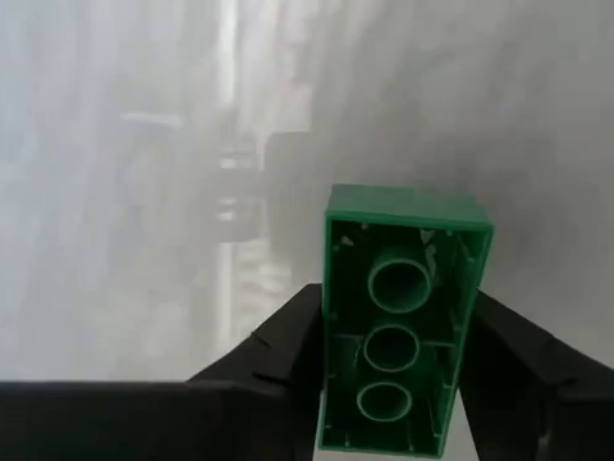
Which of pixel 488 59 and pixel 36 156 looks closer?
pixel 488 59

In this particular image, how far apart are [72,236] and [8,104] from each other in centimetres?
3.8

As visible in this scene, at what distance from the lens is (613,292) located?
0.115m

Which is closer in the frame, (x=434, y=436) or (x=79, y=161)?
(x=434, y=436)

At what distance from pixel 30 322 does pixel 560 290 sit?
0.544 feet

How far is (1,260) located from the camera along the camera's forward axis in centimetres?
13.1

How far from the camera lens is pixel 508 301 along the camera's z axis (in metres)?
0.119

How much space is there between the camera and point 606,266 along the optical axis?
0.112 meters

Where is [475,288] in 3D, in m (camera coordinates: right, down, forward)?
(0.032, 0.011, 0.076)

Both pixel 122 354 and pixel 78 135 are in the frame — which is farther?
pixel 122 354

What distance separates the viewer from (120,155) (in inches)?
4.54

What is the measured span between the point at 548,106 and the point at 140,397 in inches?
4.25

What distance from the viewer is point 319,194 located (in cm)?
11.4

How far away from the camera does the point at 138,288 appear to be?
0.426 ft

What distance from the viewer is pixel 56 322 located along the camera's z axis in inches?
5.41

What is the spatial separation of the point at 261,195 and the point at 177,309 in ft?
0.154

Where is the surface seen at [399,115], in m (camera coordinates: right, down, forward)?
(0.024, -0.029, 0.104)
